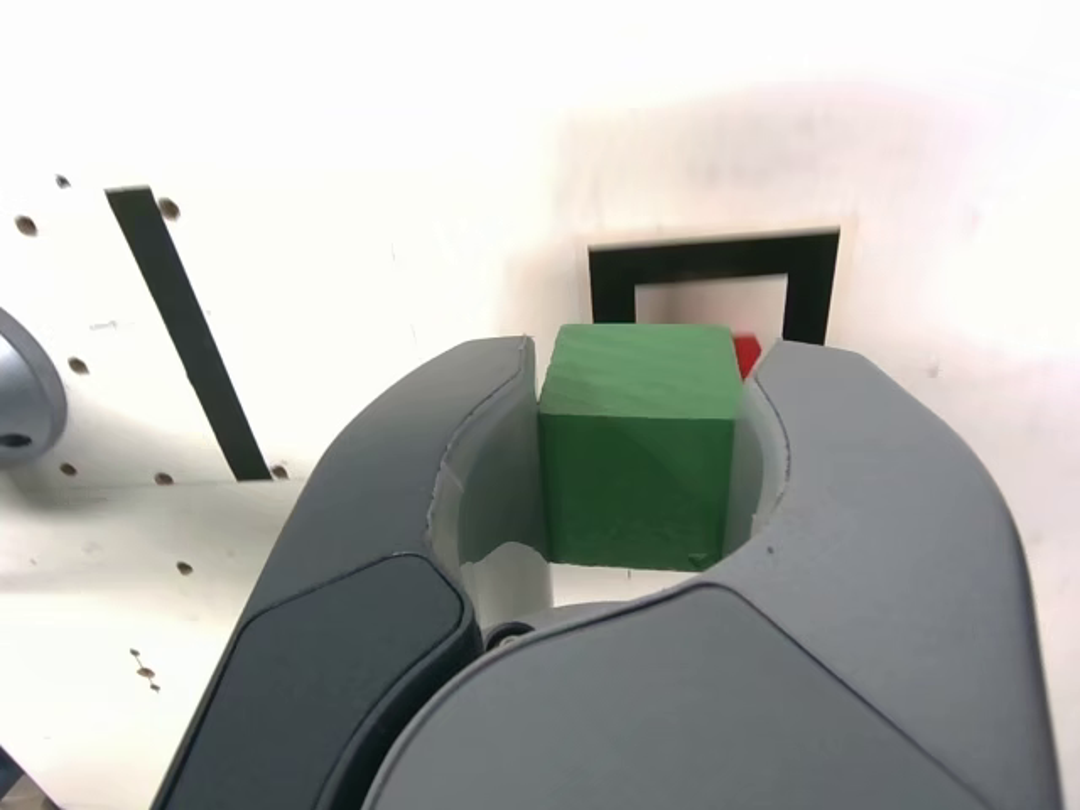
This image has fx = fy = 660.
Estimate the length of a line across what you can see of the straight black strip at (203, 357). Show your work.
Real span ≈ 14.7 cm
Edges: (126, 189), (258, 478)
Span in pixels = √((258 − 126)² + (478 − 189)²) = 318 px
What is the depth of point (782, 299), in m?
0.27
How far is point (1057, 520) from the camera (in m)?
0.32
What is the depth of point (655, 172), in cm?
24.7
